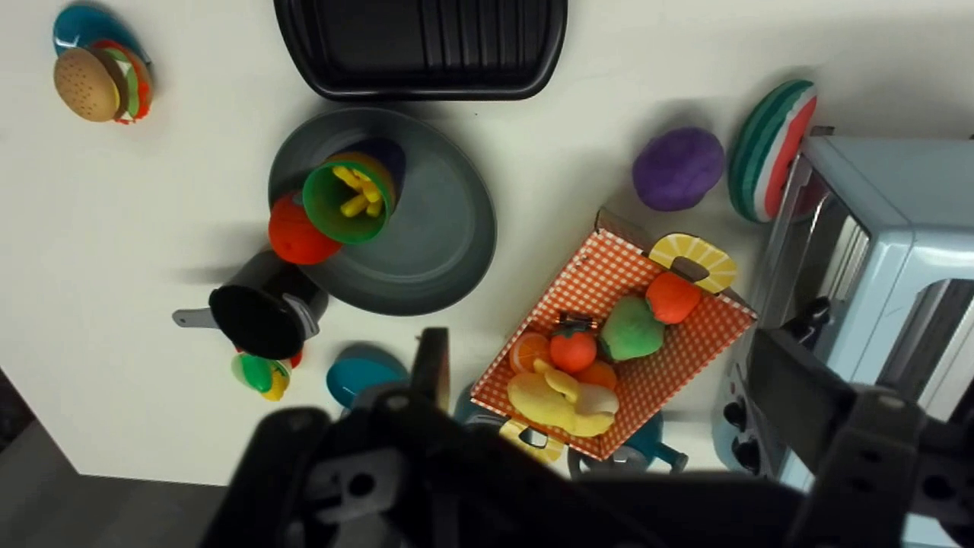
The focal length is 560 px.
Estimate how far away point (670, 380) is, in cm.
58.3
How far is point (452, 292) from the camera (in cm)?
64.1
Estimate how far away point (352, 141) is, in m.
0.582
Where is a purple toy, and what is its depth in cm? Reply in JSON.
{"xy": [678, 166], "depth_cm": 49.2}
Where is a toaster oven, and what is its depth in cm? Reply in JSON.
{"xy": [864, 282], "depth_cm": 37.2}
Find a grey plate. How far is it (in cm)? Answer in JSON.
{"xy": [404, 275], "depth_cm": 65.9}
